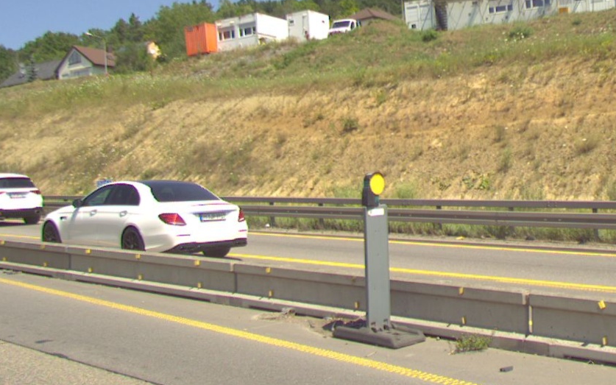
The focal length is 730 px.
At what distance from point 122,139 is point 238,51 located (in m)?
25.8

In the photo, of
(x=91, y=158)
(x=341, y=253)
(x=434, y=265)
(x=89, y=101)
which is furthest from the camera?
(x=89, y=101)

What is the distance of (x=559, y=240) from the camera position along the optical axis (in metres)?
15.0

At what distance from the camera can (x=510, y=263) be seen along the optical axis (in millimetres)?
12415

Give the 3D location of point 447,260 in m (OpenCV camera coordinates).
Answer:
(2.53, 1.20, 13.11)

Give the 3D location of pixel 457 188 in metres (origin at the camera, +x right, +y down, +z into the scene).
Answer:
(4.58, -0.13, 22.16)

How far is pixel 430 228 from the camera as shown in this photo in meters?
17.4

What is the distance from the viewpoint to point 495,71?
28217 mm

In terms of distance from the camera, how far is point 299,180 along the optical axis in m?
27.9

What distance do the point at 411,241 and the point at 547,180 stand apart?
221 inches

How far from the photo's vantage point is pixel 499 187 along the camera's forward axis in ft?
69.0

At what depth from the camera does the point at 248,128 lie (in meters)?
35.6

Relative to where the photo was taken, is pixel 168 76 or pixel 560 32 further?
pixel 168 76

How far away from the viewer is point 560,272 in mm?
11228

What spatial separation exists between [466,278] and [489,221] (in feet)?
17.7

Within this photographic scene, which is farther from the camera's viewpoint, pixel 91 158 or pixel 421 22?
pixel 421 22

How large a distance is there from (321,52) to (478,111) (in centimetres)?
2930

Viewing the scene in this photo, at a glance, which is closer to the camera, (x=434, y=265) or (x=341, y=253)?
(x=434, y=265)

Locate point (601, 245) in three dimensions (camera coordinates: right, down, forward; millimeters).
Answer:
(5837, 1041, 13976)

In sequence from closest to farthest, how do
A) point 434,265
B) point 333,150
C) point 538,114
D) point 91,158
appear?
1. point 434,265
2. point 538,114
3. point 333,150
4. point 91,158

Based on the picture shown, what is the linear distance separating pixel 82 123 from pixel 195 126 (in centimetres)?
1433

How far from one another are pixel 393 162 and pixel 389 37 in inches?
1204

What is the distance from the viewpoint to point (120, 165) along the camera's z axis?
3922 centimetres
